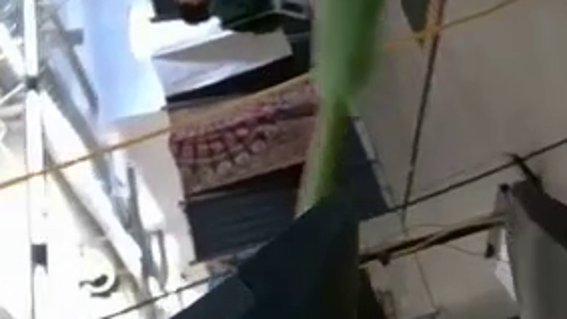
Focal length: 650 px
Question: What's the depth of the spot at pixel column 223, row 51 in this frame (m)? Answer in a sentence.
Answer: In camera coordinates, the spot at pixel column 223, row 51 has a depth of 5.76 m.

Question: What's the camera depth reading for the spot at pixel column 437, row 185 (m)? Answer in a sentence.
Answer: The distance between the lens and the spot at pixel column 437, row 185 is 4.26 m.

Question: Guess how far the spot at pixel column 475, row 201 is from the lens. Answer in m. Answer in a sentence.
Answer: Looking through the camera, the spot at pixel column 475, row 201 is about 3.58 m away.

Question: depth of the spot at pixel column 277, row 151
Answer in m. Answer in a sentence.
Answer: The camera sees the spot at pixel column 277, row 151 at a depth of 5.62 m.

